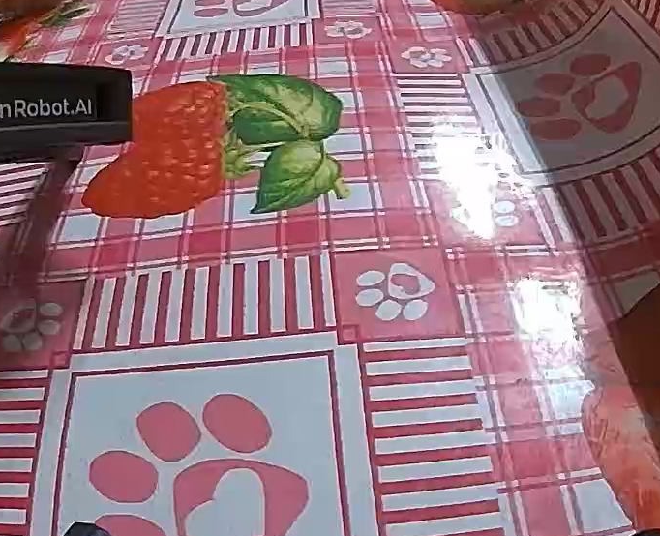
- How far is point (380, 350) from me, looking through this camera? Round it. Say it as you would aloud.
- Fourteen centimetres.
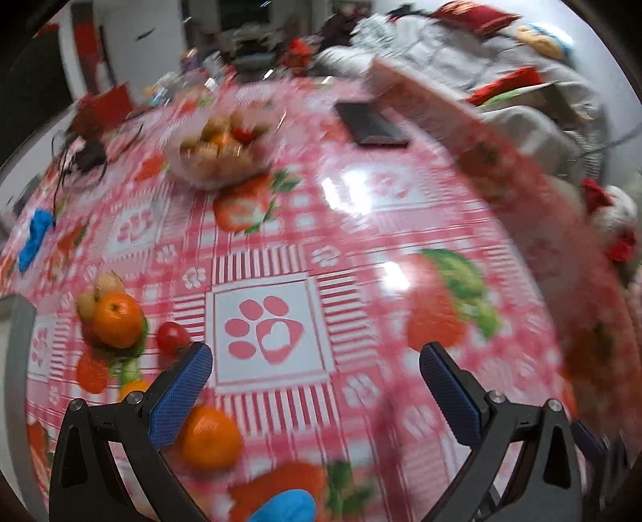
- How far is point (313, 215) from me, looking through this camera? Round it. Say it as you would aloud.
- Twenty-one centimetres.
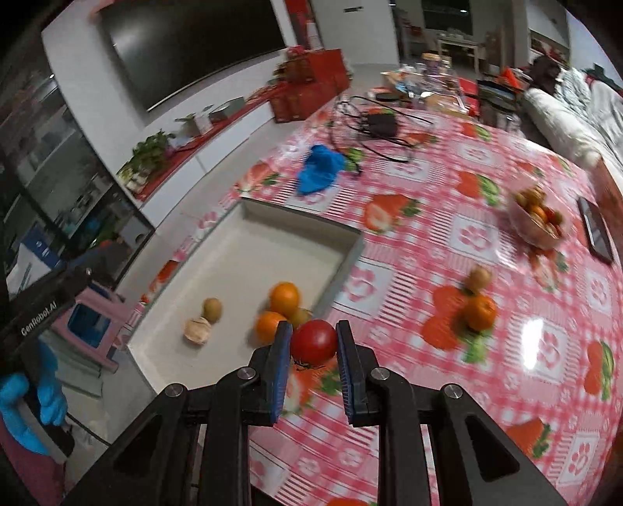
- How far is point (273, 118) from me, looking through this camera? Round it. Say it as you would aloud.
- One hundred ninety-eight centimetres.
